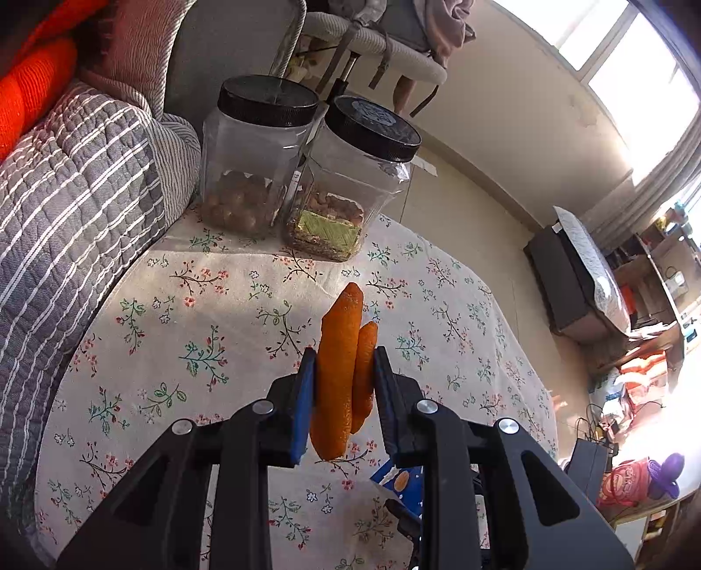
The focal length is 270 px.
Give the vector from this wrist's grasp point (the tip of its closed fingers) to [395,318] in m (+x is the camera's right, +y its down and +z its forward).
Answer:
(0.057, -0.003, 0.173)

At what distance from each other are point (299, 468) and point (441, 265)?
1.082ft

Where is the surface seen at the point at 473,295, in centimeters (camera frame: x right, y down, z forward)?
(20.2, 0.8, 39.1)

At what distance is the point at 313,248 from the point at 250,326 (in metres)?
0.115

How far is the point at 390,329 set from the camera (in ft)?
0.961

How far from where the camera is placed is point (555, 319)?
3.236 feet

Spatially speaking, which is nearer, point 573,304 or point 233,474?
point 233,474

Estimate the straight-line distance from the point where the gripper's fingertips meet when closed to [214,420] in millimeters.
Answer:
133

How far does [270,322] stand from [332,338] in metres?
0.146

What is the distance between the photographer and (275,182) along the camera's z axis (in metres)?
0.237

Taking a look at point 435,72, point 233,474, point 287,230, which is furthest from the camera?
point 435,72

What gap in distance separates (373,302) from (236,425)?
0.246 meters

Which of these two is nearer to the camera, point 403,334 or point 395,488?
point 395,488

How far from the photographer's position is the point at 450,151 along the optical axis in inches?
54.75

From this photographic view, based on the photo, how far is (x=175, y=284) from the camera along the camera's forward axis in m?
0.220

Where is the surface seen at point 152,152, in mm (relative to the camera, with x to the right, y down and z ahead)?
(-168, -120, 167)

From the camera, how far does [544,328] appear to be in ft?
3.202

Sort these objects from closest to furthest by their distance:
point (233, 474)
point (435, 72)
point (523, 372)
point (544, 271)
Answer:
point (233, 474), point (523, 372), point (435, 72), point (544, 271)

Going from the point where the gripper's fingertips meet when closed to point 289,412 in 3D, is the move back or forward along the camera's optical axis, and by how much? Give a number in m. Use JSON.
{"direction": "back", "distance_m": 0.056}

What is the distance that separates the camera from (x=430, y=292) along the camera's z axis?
0.351 metres

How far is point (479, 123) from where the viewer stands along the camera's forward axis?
121.0cm

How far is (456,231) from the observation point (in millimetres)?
1015

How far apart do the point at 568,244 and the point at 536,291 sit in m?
0.300

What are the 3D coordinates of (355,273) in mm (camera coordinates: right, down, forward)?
(12, -19, 315)

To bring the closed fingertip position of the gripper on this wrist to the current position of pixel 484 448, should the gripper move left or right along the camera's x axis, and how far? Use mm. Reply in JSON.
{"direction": "right", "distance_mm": 41}

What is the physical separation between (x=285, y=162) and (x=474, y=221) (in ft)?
3.789

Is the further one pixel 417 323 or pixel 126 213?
pixel 417 323
